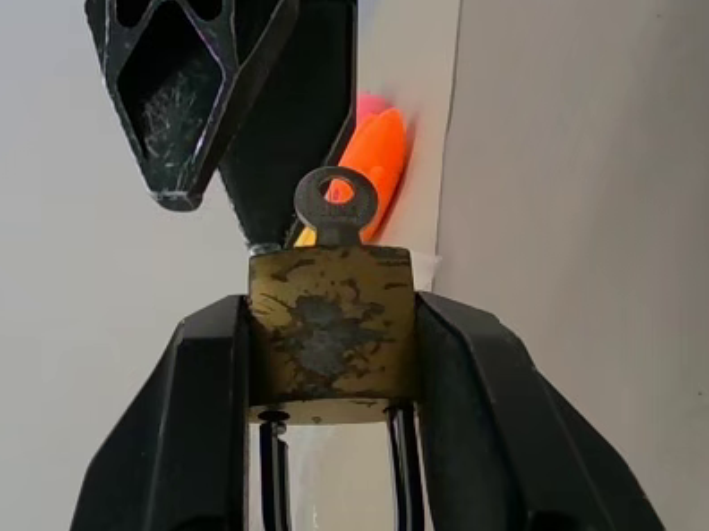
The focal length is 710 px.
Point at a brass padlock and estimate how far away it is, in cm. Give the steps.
Location: (332, 303)
Edges: (330, 168), (335, 422)
Span in the image = √((335 − 330)² + (422 − 168)²) = 254 px
Real span ≈ 3.6 cm
Depth = focal length × real span ÷ span in the image = 710 × 3.6 ÷ 254 = 10.1 cm
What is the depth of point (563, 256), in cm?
27.1
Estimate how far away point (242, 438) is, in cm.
6.8
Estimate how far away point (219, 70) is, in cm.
9.0
